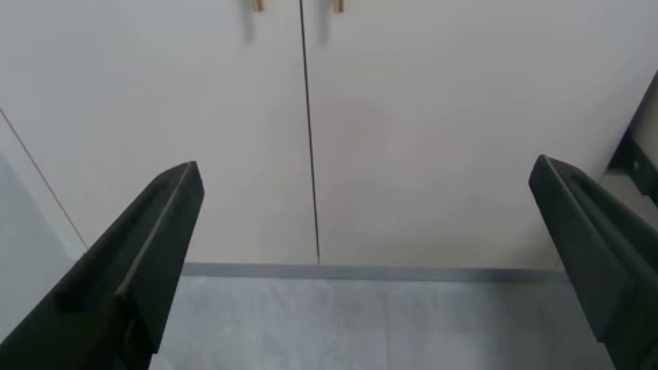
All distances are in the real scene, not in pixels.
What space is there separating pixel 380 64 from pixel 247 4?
0.150m

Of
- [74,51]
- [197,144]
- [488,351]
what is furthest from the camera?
[488,351]

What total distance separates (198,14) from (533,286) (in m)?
0.708

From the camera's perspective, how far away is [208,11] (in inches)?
17.76

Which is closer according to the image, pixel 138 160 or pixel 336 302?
pixel 138 160

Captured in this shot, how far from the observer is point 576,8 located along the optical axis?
441mm

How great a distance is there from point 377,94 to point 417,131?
7.2 centimetres

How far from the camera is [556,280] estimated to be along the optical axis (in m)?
0.806

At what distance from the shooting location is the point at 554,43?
0.466 metres

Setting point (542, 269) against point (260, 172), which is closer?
point (260, 172)

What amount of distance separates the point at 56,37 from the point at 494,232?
61.2cm

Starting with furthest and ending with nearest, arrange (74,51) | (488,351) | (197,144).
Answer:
1. (488,351)
2. (197,144)
3. (74,51)

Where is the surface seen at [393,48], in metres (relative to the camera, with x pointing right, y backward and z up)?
(0.068, -0.475, 0.144)

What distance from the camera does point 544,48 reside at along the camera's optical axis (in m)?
0.470

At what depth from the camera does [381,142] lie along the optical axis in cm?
56.0

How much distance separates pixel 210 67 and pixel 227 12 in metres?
0.067

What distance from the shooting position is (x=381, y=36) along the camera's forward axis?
1.528ft

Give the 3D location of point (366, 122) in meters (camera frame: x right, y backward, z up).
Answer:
(0.044, -0.539, 0.075)

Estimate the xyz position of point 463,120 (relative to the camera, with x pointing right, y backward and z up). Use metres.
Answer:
(0.160, -0.534, 0.077)

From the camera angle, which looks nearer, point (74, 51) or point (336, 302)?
point (74, 51)

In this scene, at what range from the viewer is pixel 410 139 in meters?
0.555

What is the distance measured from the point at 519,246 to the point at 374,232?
0.228m

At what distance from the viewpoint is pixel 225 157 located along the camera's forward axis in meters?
0.580
